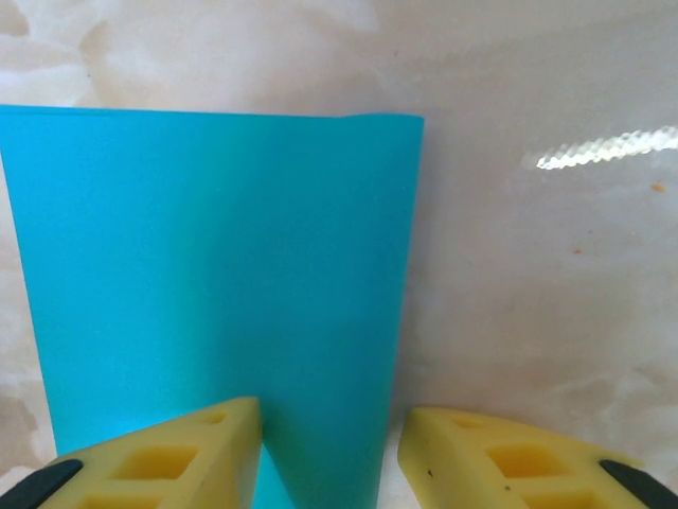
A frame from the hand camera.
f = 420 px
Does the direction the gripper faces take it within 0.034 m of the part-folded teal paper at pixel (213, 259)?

no

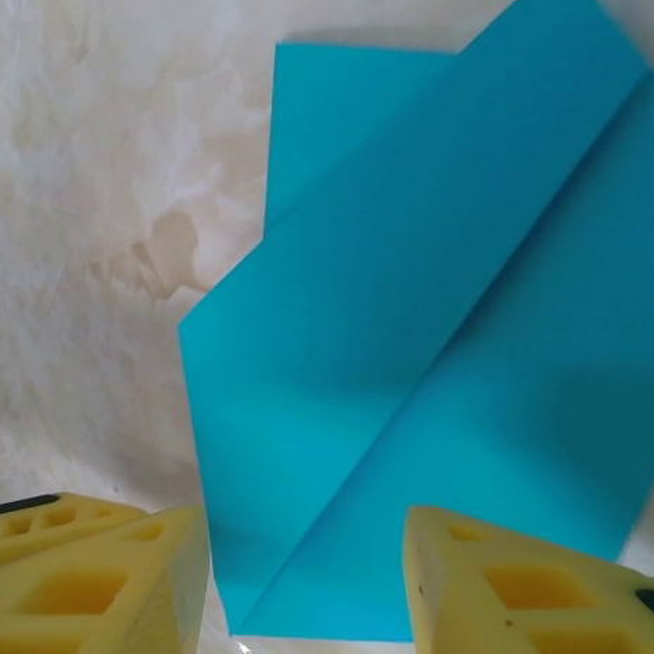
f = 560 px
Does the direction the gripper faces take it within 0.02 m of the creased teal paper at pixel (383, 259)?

no

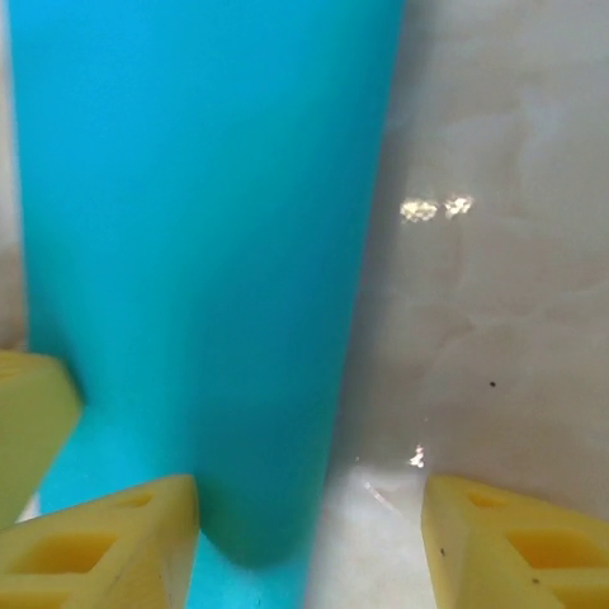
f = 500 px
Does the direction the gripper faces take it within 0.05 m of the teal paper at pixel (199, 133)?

no

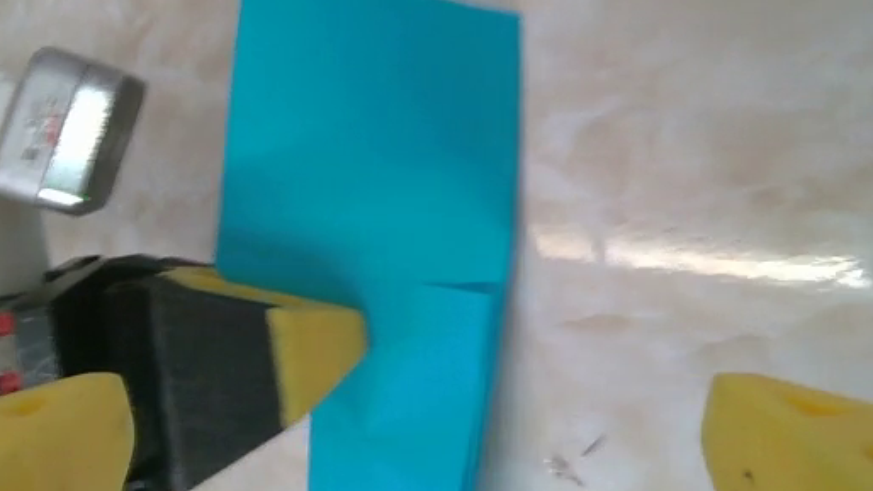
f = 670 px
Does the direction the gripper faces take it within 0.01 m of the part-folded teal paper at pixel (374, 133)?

no

